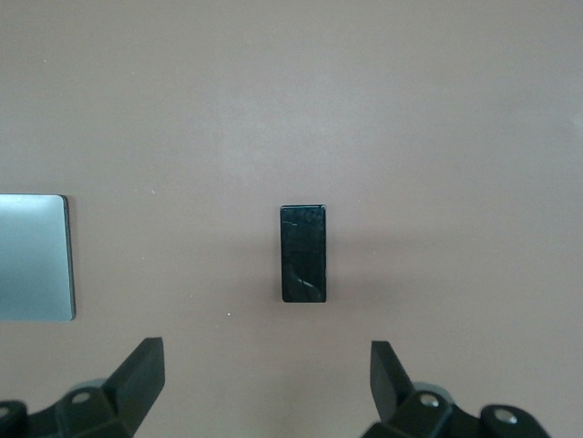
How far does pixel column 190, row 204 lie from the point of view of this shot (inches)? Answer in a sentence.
The range from the camera to pixel column 190, row 204 is 22 in.

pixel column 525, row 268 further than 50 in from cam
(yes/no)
No

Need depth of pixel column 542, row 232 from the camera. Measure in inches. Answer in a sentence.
The range from the camera to pixel column 542, row 232 is 22 in.

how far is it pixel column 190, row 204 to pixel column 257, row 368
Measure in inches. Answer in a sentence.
The actual distance between pixel column 190, row 204 and pixel column 257, row 368 is close to 12 in.

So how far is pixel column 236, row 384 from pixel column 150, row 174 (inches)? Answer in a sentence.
The real-world distance between pixel column 236, row 384 and pixel column 150, row 174 is approximately 15 in.

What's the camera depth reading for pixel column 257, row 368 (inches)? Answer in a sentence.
Looking through the camera, pixel column 257, row 368 is about 23 in away.

